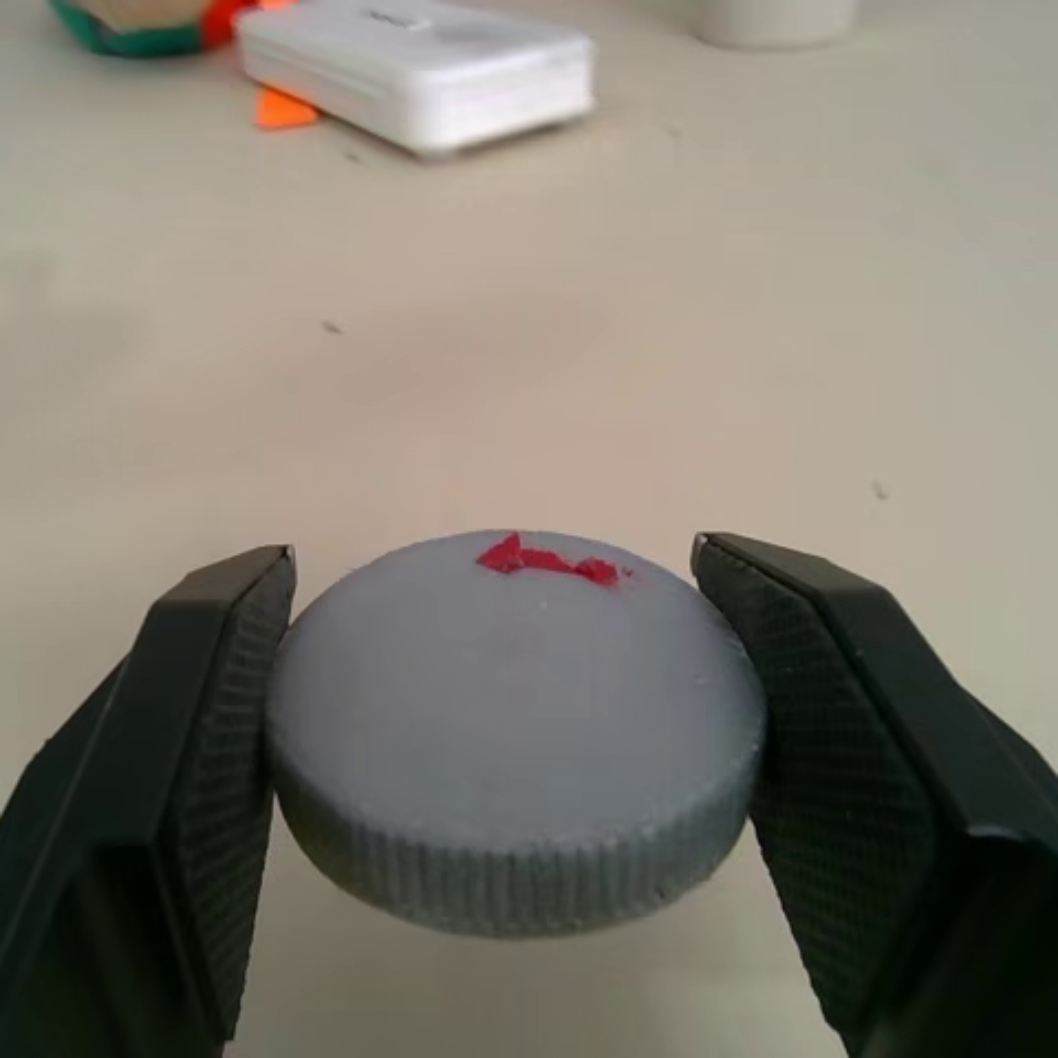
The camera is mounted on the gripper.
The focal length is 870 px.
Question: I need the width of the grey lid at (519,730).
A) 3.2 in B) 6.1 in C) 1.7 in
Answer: C

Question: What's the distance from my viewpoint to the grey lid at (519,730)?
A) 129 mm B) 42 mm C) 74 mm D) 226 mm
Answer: C

